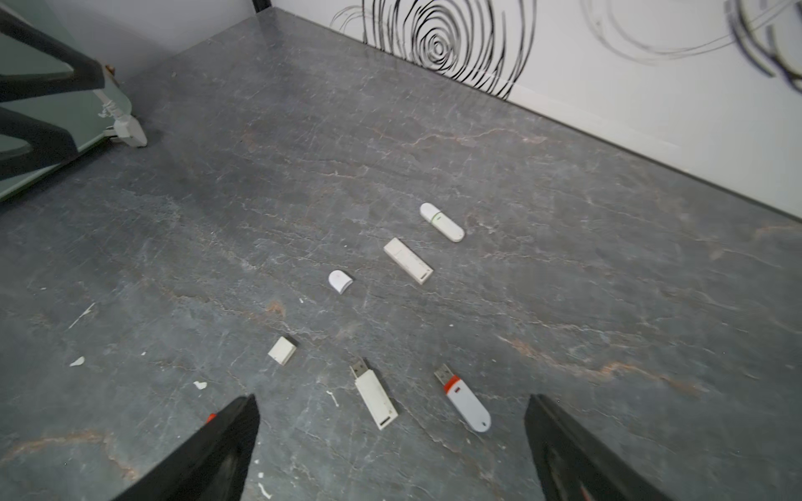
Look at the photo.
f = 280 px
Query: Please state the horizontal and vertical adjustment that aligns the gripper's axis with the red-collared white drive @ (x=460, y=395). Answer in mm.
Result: 56 mm right / 120 mm down.
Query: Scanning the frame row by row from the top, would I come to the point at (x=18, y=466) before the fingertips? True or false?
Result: False.
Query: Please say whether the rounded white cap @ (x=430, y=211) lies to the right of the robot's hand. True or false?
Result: True.
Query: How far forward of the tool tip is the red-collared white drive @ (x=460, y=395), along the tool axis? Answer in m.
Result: 0.097 m.
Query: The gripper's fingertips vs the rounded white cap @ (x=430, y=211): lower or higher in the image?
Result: Lower.
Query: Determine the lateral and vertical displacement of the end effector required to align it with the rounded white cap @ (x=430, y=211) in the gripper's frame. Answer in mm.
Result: 41 mm right / 22 mm down.
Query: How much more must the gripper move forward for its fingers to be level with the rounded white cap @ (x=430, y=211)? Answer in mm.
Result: 251 mm.
